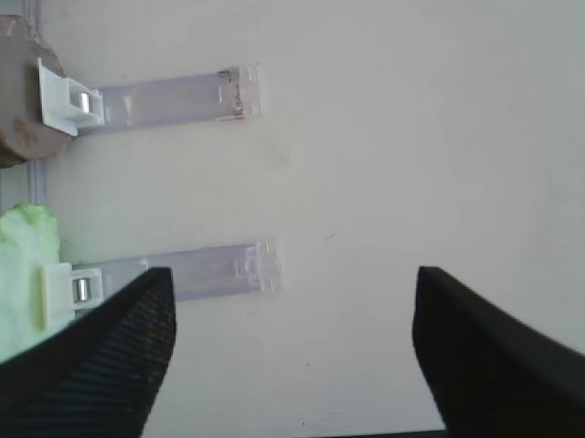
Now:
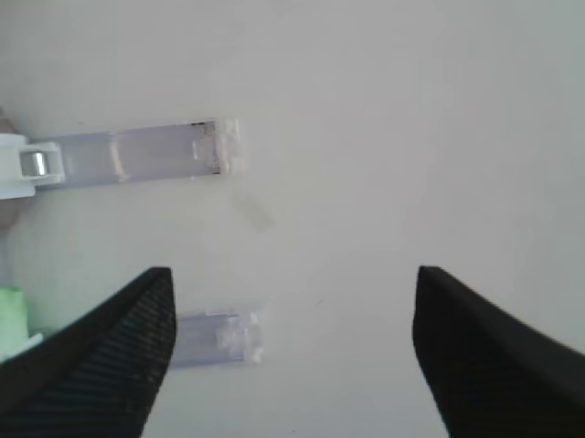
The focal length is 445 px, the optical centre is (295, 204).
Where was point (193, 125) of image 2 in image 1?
[220, 74]
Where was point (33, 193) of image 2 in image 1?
[76, 134]
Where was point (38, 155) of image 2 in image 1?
[85, 95]
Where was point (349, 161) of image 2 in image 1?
[359, 102]
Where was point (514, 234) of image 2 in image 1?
[515, 165]
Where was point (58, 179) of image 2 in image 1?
[98, 121]
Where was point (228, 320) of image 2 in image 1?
[247, 250]
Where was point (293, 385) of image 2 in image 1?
[310, 315]
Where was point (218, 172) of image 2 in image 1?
[241, 114]
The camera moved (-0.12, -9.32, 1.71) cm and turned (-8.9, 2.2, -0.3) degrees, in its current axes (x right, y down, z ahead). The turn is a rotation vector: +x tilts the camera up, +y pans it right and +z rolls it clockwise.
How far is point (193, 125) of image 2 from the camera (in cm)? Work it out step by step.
In image 1: (220, 74)
Lens distortion: small
Without the rotation = (220, 74) rotated by (8.9, -2.2, 0.3) degrees = (198, -7)
Parallax in y = -7 - 125 = -132 px
Pixels from centre = -7 - 204 = -211 px
Depth = (focal length × move down - pixels from centre × move ahead) / parallax = (445 × (-9.32) - (-211) × 1.71) / (-132) = (-4147.4 - (-360.81)) / (-132) = -3786.59 / (-132) = 28.7 cm
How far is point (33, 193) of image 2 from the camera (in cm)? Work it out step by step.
In image 1: (76, 134)
Lens distortion: small
Without the rotation = (76, 134) rotated by (8.9, -2.2, 0.3) degrees = (46, 57)
Parallax in y = 57 - 193 = -136 px
Pixels from centre = 57 - 204 = -147 px
Depth = (focal length × move down - pixels from centre × move ahead) / parallax = (445 × (-9.32) - (-147) × 1.71) / (-136) = (-4147.4 - (-251.37)) / (-136) = -3896.03 / (-136) = 28.6 cm
